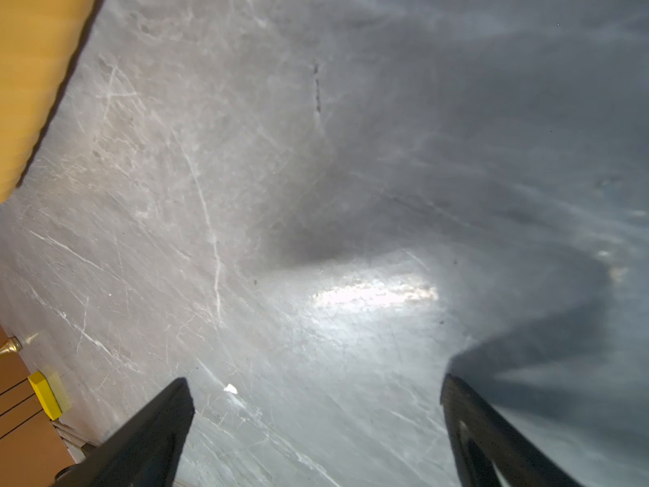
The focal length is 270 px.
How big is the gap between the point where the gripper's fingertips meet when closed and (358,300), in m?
0.03

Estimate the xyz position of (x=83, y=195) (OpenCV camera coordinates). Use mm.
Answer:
(-165, -31, 183)

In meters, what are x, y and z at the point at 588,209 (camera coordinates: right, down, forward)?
(0.064, -0.008, 0.068)

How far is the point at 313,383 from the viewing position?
138mm

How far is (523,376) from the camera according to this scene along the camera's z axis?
0.293ft

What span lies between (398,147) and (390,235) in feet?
0.09

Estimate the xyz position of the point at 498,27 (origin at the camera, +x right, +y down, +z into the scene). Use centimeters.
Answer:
(4.0, -4.7, 6.3)

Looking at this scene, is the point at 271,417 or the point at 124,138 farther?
the point at 271,417

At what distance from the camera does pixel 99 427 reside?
1.324 ft

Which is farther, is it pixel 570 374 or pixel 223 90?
pixel 223 90

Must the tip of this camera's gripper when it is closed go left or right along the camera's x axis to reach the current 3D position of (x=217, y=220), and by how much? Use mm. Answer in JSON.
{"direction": "left", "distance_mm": 50}

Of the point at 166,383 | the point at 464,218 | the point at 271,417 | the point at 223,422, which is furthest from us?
the point at 166,383

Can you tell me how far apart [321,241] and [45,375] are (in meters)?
0.64

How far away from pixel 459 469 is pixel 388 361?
0.04 meters

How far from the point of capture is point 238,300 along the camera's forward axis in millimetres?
143

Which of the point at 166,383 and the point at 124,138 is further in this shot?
the point at 166,383

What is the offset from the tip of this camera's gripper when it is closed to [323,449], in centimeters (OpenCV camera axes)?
(0.1, 5.8, 5.8)

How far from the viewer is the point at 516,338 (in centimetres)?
8.6

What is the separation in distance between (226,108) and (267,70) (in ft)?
0.08

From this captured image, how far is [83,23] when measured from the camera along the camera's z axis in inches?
4.56

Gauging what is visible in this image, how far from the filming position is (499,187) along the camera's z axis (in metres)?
0.07

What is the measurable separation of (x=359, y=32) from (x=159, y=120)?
99 millimetres

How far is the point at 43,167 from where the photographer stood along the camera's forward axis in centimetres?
19.7

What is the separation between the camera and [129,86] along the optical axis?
0.412ft

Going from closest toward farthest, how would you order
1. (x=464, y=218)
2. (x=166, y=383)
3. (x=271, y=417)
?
1. (x=464, y=218)
2. (x=271, y=417)
3. (x=166, y=383)

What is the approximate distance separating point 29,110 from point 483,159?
0.21m

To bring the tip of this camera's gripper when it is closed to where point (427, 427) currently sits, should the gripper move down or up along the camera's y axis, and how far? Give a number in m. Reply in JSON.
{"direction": "down", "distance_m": 0.022}
